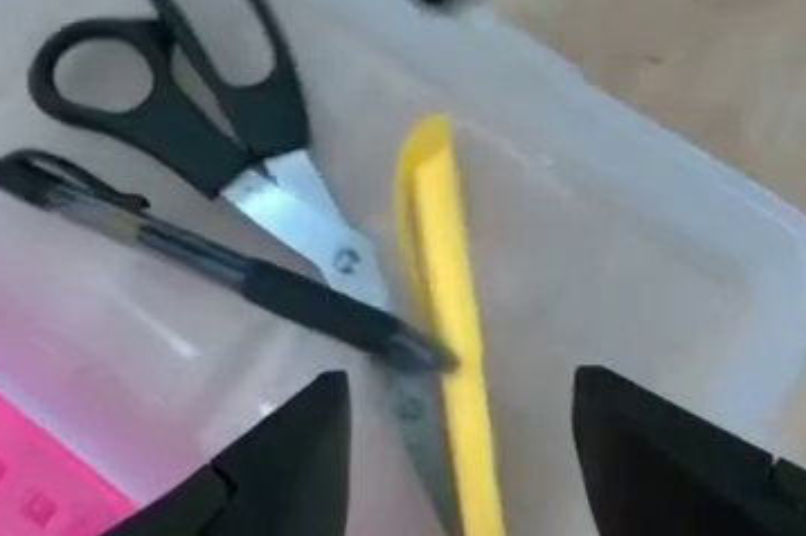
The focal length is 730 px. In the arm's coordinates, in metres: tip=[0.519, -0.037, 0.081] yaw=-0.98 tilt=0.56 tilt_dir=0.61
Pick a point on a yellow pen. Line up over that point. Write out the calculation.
Yellow pen: pixel (453, 370)
Going straight down, the gripper lands at: (439, 403)
Error right in the image ≈ 0.004 m
Error up in the image ≈ 0.007 m
Image right, in the arm's axes = (cos(yaw), sin(yaw)) = (cos(-0.98), sin(-0.98)) = (0.557, -0.830)
Image up, in the arm's axes = (-sin(yaw), cos(yaw)) = (0.830, 0.557)
Move = error right * image right + error up * image up = 0.004 * (0.557, -0.830) + 0.007 * (0.830, 0.557) = (0.008, 0.001) m
New position = tip + move = (0.519, -0.037) + (0.008, 0.001) = (0.527, -0.036) m
Distance to move = sqrt(0.008^2 + 0.001^2) = 0.008 m
Lined up to begin with (within 0.02 m)? 0.008 < 0.02, so yes
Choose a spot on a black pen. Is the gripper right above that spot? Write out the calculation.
Black pen: pixel (208, 269)
Going straight down, the gripper lands at: (439, 403)
Error right in the image ≈ -0.057 m
Error up in the image ≈ 0.033 m
Image right, in the arm's axes = (cos(yaw), sin(yaw)) = (cos(-0.98), sin(-0.98)) = (0.557, -0.830)
Image up, in the arm's axes = (-sin(yaw), cos(yaw)) = (0.830, 0.557)
Move = error right * image right + error up * image up = -0.057 * (0.557, -0.830) + 0.033 * (0.830, 0.557) = (-0.004, 0.066) m
New position = tip + move = (0.519, -0.037) + (-0.004, 0.066) = (0.515, 0.029) m
Distance to move = sqrt((-0.004)^2 + 0.066^2) = 0.066 m
Lined up (within 0.02 m)? 0.066 >= 0.02, so no
